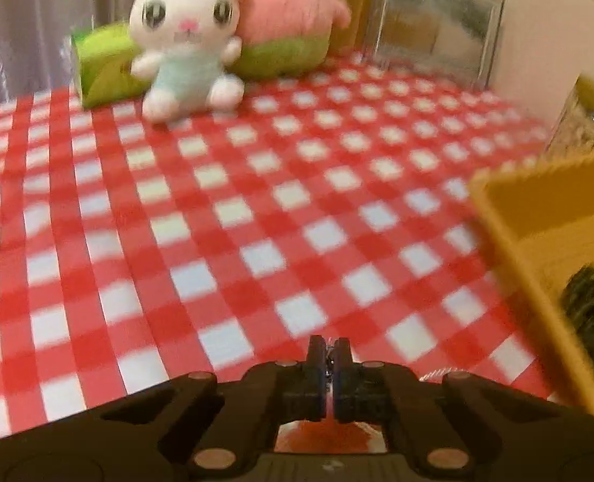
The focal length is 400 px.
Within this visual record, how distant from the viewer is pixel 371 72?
0.572 metres

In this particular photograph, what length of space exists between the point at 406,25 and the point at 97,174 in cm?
49.9

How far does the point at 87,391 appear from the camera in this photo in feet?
0.637

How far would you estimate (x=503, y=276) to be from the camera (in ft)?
0.962

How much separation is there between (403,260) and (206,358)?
16.3 cm

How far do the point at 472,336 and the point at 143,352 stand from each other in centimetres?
21.5

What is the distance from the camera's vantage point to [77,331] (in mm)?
221

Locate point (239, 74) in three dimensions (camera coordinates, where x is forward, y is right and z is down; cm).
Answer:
(48.6, -7.9, -21.7)

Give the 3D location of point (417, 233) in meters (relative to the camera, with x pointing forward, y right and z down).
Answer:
(0.322, 0.100, -0.007)

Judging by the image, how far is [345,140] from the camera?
414 millimetres

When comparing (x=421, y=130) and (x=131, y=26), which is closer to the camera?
(x=131, y=26)

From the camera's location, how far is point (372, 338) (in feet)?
0.809

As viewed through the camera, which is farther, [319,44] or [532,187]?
[319,44]

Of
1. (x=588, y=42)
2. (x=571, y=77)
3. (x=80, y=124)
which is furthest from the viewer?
(x=571, y=77)

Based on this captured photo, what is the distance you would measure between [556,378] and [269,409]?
9.67 inches

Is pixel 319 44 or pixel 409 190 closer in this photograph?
pixel 409 190

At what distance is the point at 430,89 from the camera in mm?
555

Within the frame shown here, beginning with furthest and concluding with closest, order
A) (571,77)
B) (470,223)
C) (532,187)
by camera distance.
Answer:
(571,77) > (470,223) > (532,187)

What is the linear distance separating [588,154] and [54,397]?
1.488 feet

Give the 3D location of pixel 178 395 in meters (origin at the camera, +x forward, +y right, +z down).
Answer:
(0.083, -0.027, 0.035)

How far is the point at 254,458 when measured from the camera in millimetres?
62

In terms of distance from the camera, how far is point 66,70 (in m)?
1.101

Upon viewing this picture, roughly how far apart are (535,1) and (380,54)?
29.1cm
